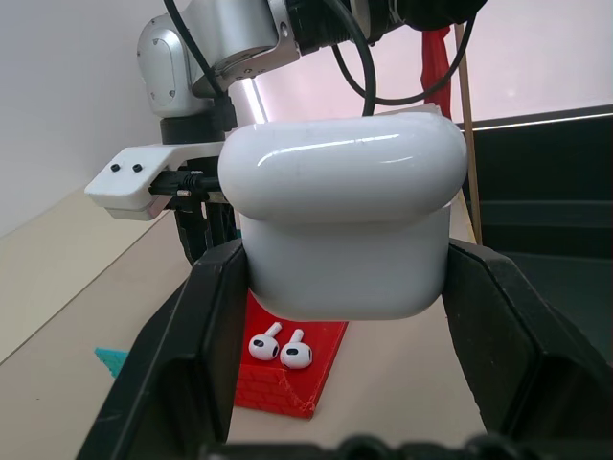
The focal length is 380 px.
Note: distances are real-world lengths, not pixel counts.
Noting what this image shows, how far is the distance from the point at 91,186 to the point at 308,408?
6.67 inches

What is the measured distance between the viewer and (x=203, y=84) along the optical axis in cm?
25.4

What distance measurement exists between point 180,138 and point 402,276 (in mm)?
219

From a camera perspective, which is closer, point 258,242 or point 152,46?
point 258,242

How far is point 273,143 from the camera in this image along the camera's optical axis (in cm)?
7.5

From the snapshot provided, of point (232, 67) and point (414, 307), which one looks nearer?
point (414, 307)

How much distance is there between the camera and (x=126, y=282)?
1.270ft

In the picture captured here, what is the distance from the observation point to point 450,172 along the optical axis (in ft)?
0.237

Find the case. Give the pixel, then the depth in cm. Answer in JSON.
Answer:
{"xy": [340, 210], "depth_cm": 7.7}

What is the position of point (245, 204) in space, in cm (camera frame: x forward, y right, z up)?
(7.8, -1.3, 0.5)

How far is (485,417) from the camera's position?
0.236 ft

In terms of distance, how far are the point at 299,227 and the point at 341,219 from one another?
0.034 feet

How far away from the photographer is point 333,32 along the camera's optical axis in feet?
0.846

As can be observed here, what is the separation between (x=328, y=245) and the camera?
8.7 centimetres

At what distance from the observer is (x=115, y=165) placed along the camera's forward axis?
0.224m

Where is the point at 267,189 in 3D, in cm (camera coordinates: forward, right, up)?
(7.5, -0.8, 0.8)

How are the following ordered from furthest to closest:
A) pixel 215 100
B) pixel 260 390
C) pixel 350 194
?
pixel 215 100 → pixel 260 390 → pixel 350 194
